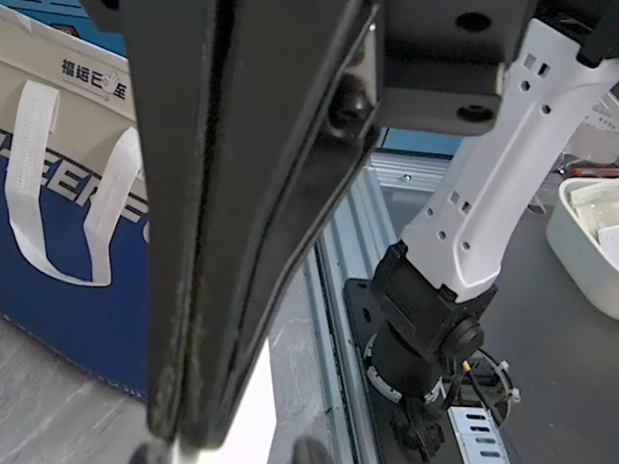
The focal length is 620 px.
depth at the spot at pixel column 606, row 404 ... 0.665 meters.
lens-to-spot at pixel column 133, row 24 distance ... 0.103 meters.
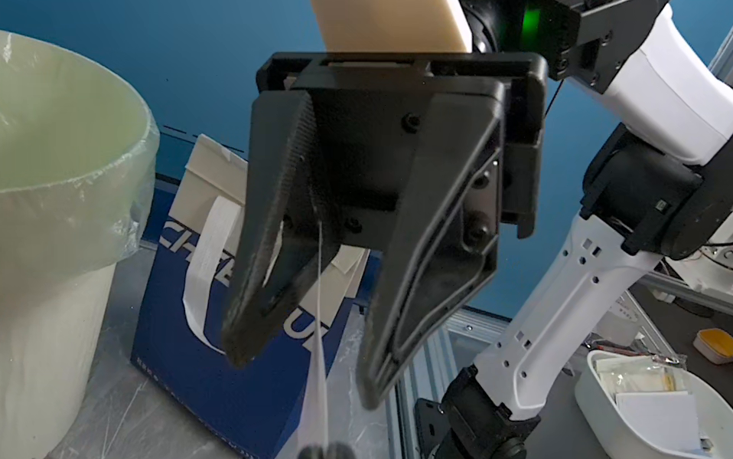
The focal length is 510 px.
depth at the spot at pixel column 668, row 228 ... 0.432 meters.
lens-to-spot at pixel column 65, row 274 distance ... 0.326 meters.
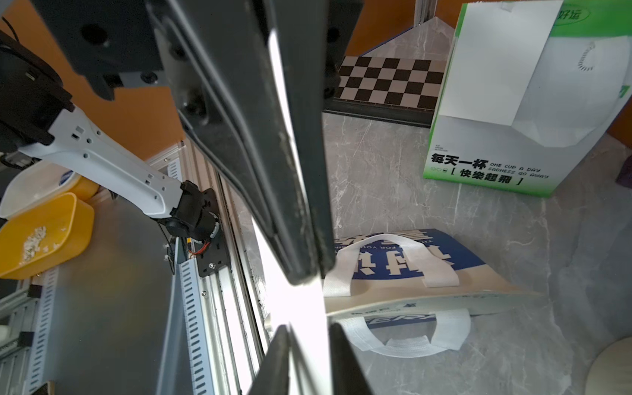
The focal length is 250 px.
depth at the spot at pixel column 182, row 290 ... 0.526 meters.
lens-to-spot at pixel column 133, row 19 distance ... 0.071 meters.
